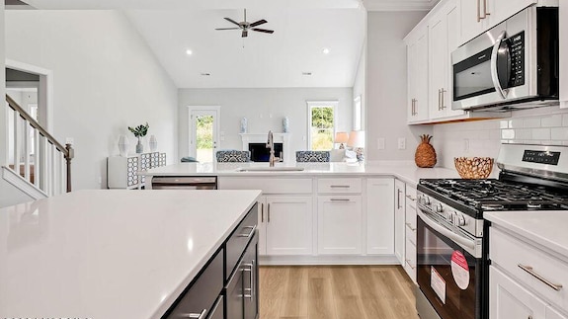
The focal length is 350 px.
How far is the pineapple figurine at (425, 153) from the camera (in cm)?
330.1
